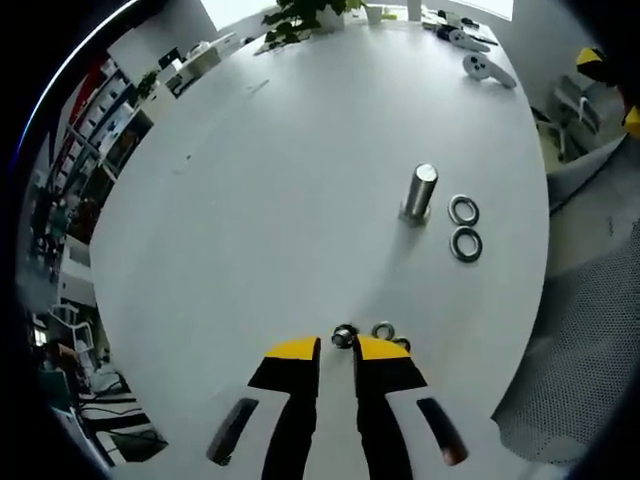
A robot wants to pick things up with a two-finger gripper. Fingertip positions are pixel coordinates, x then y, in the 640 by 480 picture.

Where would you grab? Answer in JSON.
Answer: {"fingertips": [[401, 199], [436, 189]]}

